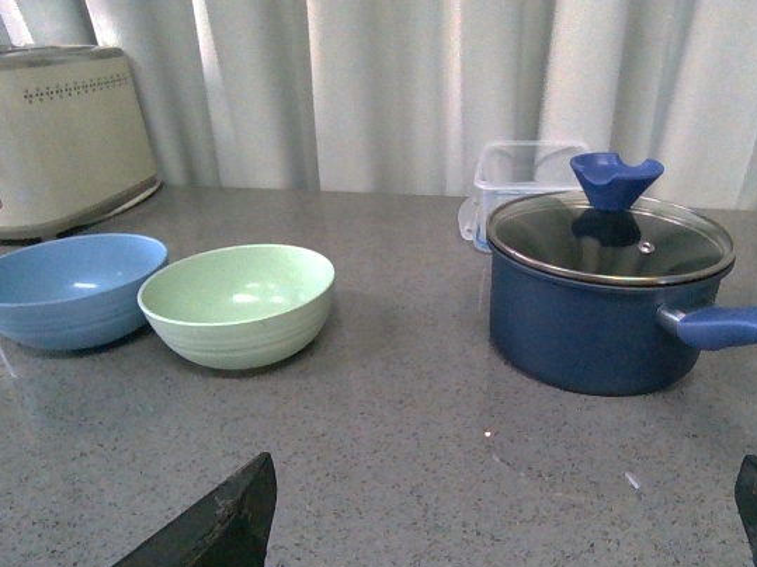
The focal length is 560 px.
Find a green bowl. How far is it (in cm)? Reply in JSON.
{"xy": [239, 308], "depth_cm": 46.5}
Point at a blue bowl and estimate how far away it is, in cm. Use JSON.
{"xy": [86, 301], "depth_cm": 38.4}
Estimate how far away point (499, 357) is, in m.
0.425
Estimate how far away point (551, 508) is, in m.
0.296
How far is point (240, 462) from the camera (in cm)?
32.5
